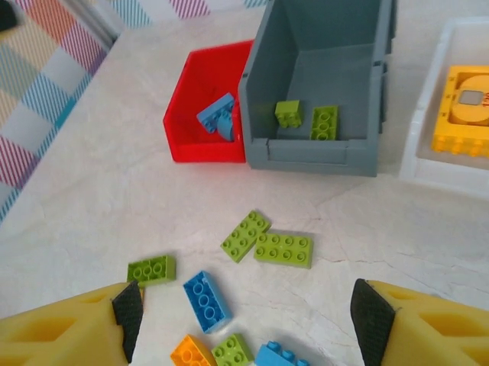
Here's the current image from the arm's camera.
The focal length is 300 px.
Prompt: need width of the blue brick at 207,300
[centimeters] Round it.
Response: approx. 4 centimetres

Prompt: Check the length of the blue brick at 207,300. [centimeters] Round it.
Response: approx. 7 centimetres

